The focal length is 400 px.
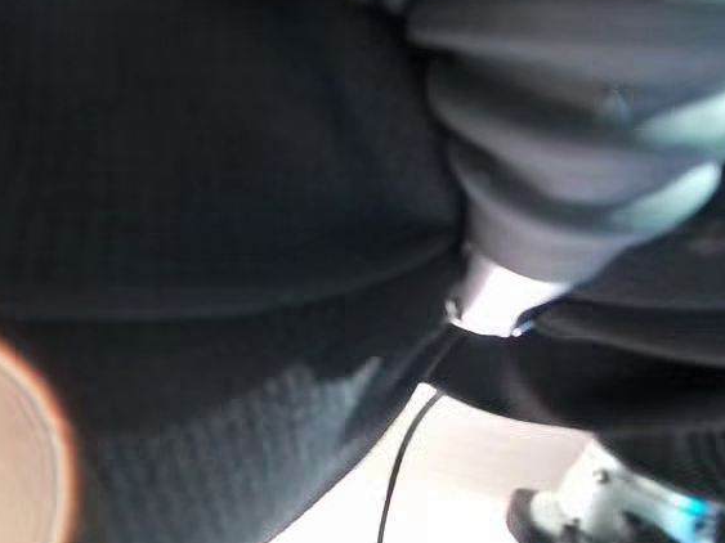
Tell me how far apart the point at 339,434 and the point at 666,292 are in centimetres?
6.9

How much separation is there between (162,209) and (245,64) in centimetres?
3.0

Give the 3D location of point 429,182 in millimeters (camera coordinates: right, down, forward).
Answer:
(13, -17, 80)

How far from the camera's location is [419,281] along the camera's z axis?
3.12 inches

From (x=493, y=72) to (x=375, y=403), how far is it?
0.058m

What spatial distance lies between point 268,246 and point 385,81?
38mm

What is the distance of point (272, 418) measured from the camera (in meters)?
0.063

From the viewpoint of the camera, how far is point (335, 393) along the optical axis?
0.229ft

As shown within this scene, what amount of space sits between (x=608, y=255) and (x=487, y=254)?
2.1 cm

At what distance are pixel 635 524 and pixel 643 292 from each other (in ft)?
0.599

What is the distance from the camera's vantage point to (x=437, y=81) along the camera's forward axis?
0.227 ft

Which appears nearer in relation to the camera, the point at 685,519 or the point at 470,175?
the point at 470,175

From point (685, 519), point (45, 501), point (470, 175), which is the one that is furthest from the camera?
point (685, 519)

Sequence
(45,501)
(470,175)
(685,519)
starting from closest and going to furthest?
(45,501) < (470,175) < (685,519)

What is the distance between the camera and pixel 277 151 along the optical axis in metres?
0.071

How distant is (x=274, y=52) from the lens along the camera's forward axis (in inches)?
2.87

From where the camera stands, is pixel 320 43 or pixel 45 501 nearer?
pixel 45 501

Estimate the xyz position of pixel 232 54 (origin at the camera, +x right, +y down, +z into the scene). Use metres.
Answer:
(-0.022, -0.036, 0.070)

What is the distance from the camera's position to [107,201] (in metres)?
0.057

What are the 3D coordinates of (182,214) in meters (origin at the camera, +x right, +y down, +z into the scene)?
(-0.027, -0.009, 0.061)

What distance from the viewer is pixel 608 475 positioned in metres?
0.207

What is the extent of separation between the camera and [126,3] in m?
0.065
